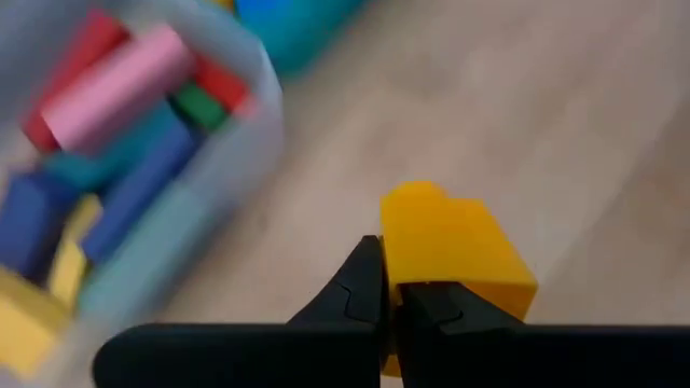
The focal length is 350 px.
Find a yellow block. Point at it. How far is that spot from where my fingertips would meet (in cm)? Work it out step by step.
Where the fingertips would meet: pixel (380, 258), depth ≈ 11.0 cm
Yellow block: pixel (70, 263), depth ≈ 16.0 cm
Ahead = object depth - fingertip depth = 16.0 - 11.0 = 5.0 cm
Right of the fingertips ≈ -13.8 cm
Down from the fingertips ≈ 1.2 cm
Total distance = √(ahead² + right² + down²) = √(5.0² + (-13.8)² + 1.2²) = 14.7 cm
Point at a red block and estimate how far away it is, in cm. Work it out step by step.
Location: (221, 84)
Edges: (196, 62), (242, 101)
Size in the image = √((242 - 196)² + (101 - 62)²) = 60 px
Physical size ≈ 3.2 cm
Distance from the camera = focal length · physical size / size in the image = 350 · 3.2 / 60 = 18.7 cm
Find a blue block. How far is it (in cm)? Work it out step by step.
Location: (133, 194)
Edges: (85, 254), (187, 129)
Size in the image = √((187 - 85)² + (254 - 129)²) = 161 px
Physical size ≈ 7.2 cm
Distance from the camera = focal length · physical size / size in the image = 350 · 7.2 / 161 = 15.7 cm
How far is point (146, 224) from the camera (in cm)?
14.9
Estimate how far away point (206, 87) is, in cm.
17.8
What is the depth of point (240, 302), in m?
0.186
